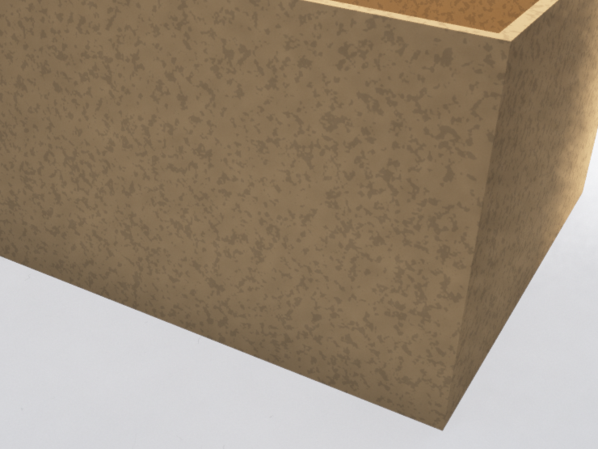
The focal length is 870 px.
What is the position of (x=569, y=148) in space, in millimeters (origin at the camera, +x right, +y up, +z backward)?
(144, 40, -464)

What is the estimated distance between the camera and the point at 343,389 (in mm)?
388

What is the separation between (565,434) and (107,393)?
197mm

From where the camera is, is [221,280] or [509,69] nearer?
[509,69]

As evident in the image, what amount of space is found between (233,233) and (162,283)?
0.057 metres

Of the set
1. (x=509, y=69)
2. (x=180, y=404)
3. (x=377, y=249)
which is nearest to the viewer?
(x=509, y=69)

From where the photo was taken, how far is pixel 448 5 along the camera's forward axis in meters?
0.555

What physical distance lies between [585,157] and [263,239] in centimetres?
25.3

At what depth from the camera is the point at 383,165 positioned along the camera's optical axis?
1.078 ft

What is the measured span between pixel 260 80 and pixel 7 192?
17.4cm

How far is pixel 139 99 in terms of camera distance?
374mm

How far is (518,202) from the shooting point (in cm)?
37.7

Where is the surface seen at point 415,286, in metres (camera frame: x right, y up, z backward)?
(0.046, -0.025, -0.345)

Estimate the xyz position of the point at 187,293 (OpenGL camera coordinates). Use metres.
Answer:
(-0.053, -0.032, -0.410)

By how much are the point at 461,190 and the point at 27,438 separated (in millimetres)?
199

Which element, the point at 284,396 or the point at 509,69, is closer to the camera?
the point at 509,69

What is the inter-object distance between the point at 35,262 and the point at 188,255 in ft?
0.344

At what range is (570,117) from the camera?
1.443 feet

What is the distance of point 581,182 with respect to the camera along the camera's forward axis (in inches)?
21.64

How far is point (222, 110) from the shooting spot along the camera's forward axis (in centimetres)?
35.5

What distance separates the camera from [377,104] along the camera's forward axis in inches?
12.55

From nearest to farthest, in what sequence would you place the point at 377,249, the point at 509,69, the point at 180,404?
the point at 509,69, the point at 377,249, the point at 180,404
